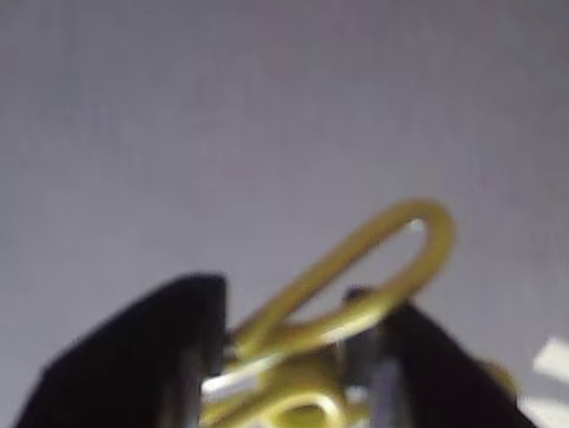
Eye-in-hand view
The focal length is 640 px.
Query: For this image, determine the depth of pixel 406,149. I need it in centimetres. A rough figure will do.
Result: 20 cm
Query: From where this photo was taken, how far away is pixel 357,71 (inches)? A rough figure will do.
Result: 8 in
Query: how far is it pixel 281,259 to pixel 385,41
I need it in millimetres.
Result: 88 mm
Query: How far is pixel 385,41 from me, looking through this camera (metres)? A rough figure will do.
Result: 0.19 m
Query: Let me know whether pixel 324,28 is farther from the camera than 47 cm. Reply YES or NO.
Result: NO
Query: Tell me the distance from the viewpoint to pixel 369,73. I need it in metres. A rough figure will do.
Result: 0.19 m
